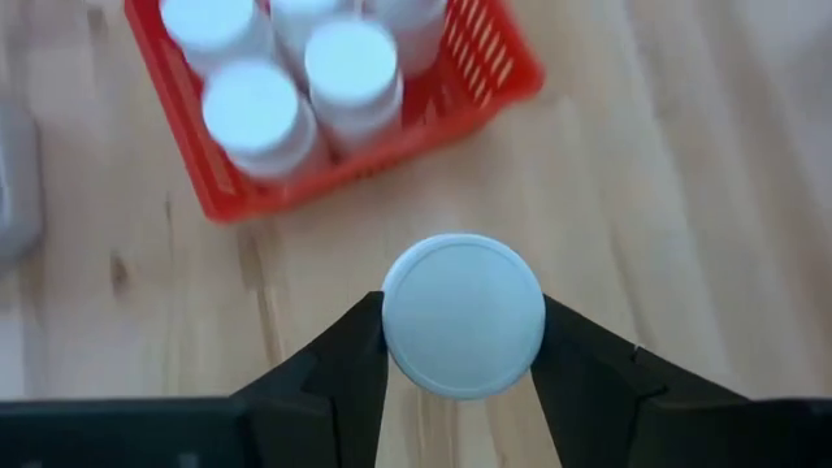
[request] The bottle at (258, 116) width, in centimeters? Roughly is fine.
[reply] Around 4 centimeters across.
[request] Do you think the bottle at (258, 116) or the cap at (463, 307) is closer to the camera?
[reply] The cap, I think.
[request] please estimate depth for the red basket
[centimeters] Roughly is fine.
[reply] 22 centimeters or so.
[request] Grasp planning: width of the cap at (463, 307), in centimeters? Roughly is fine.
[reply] Approximately 3 centimeters.
